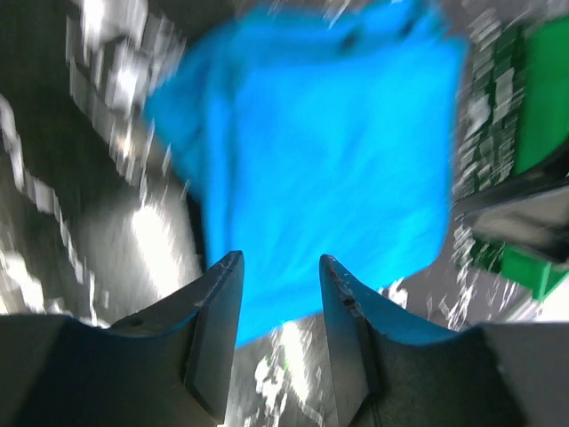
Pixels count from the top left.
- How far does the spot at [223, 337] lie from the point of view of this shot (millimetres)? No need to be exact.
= 101
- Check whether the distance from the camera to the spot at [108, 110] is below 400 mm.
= Yes
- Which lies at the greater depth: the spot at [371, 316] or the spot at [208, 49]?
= spot at [208, 49]
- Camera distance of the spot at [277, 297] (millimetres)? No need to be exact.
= 254
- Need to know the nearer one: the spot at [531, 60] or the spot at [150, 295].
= spot at [150, 295]
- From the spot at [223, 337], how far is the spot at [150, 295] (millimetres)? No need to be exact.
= 134
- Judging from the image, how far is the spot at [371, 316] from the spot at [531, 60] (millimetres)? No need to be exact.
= 477
